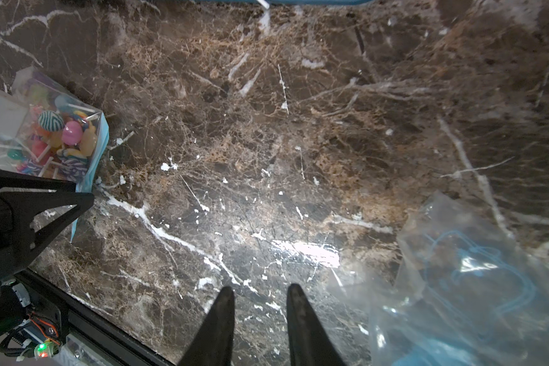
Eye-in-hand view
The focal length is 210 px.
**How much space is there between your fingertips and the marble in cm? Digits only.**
11.3

